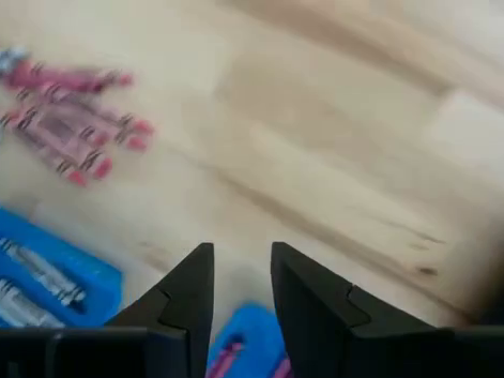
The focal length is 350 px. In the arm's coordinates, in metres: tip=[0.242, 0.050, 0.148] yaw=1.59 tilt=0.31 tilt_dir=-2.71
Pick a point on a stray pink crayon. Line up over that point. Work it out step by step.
Stray pink crayon: at (30, 74)
Spot straight below the gripper: (252, 204)
Error right in the picture: about -0.175 m
Error up in the picture: about 0.100 m
Picture right, in the arm's axes = (cos(yaw), sin(yaw)) = (cos(1.59), sin(1.59)) = (-0.019, 1.000)
Picture up, in the arm's axes = (-sin(yaw), cos(yaw)) = (-1.000, -0.019)
Move = error right * picture right + error up * picture up = -0.175 * (-0.019, 1.000) + 0.100 * (-1.000, -0.019) = (-0.097, -0.177) m
Target = tip + move = (0.242, 0.050) + (-0.097, -0.177) = (0.145, -0.127) m
Length of the move = sqrt((-0.097)^2 + (-0.177)^2) = 0.202 m
Lined up to begin with (within 0.02 m)? 0.202 >= 0.02, so no
